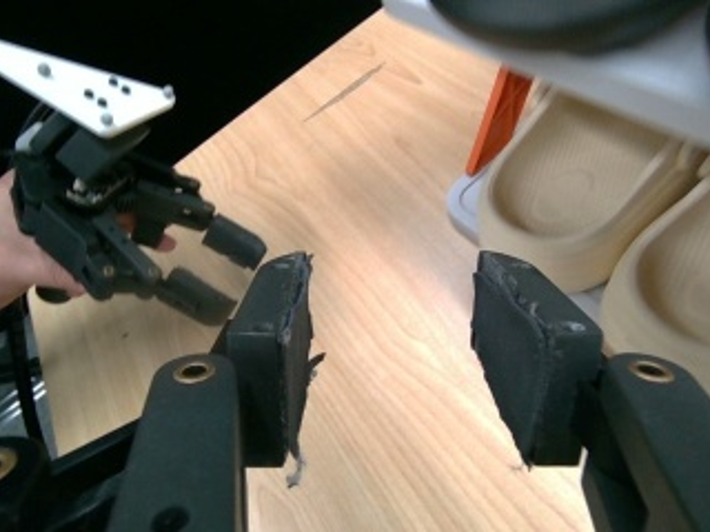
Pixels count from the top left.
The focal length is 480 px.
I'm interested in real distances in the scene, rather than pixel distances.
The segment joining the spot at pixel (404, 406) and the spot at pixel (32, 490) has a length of 9.6 inches.
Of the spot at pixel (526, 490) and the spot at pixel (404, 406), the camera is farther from the spot at pixel (404, 406).
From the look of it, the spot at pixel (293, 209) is 15.4 inches from the camera.
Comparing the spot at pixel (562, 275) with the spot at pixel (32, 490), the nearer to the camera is the spot at pixel (32, 490).
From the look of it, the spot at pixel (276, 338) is 2.8 inches from the camera.
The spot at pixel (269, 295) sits 3.3 inches from the camera.
